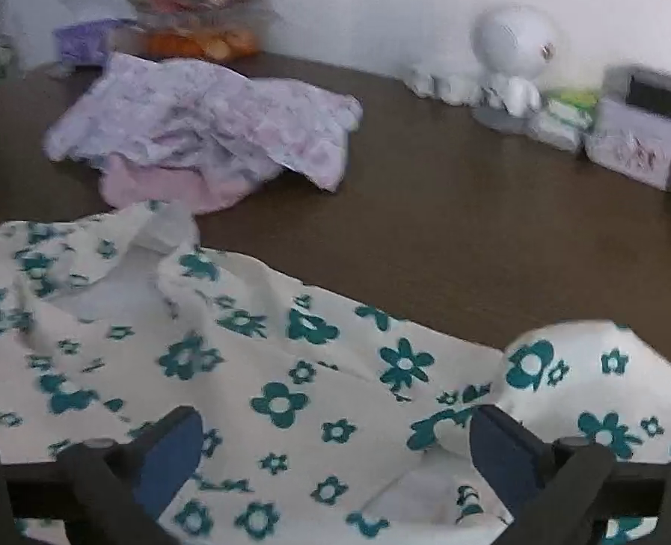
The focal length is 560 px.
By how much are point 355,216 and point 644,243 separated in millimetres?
224

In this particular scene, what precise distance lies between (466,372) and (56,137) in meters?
0.48

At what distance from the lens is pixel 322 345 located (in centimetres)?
28.6

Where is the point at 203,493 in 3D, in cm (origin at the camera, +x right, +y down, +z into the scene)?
(-5.6, 9.2, 21.7)

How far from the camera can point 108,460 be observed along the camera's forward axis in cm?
8.7

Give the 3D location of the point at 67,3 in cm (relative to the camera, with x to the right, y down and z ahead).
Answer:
(-46.9, -47.3, 81.7)

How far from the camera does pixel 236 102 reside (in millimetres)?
457

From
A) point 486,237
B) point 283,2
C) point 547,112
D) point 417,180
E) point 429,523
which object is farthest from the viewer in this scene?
point 283,2

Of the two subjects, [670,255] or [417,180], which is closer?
[670,255]

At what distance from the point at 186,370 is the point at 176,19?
666 mm

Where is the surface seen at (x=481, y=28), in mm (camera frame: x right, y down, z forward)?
(159, -270, 560)

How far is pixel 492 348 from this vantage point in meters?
0.30

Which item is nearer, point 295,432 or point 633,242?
point 295,432

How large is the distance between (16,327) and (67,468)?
24.6 centimetres

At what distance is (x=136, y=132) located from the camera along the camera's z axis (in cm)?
44.7

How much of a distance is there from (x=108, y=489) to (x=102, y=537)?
0.01 m

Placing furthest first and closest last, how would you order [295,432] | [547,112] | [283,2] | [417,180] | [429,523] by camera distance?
[283,2]
[547,112]
[417,180]
[295,432]
[429,523]

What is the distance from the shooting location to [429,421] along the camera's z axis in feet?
0.80

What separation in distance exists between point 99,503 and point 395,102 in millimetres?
612

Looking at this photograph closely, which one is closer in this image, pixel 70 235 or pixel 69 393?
pixel 69 393

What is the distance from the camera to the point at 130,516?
68mm

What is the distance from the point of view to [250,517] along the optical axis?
0.21 metres

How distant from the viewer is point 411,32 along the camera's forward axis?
0.67 meters
